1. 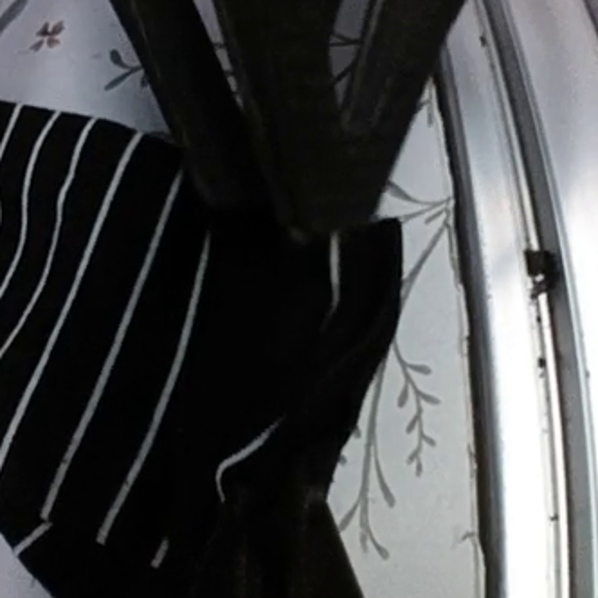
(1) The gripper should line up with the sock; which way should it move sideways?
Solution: left
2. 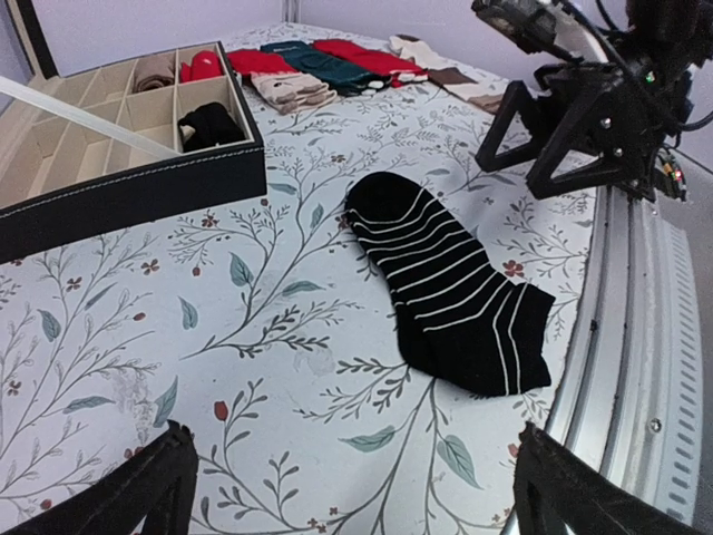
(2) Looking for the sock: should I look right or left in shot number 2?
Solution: right
